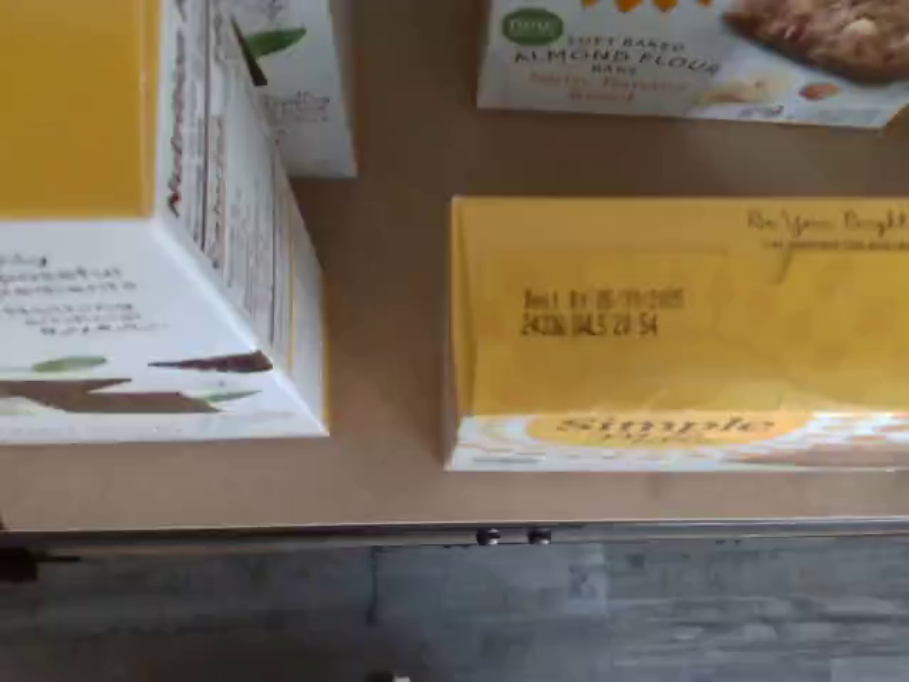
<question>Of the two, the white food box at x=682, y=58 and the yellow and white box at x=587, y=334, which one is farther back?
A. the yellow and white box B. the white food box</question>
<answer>B. the white food box</answer>
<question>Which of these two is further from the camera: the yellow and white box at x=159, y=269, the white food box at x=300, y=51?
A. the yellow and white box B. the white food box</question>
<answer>B. the white food box</answer>
